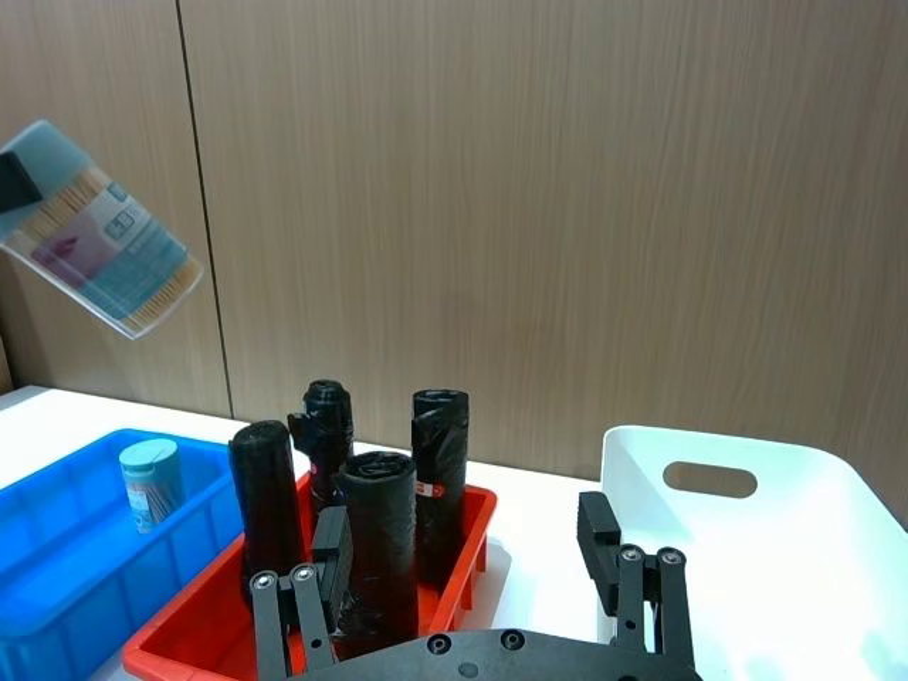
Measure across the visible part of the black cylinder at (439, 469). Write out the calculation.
Actual span: about 16.7 cm
Edges: (439, 390), (439, 589)
Span in the image = 589 - 390 = 199 px
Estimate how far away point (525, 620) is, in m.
0.438
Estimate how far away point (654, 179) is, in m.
0.517
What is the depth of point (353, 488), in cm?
33.0
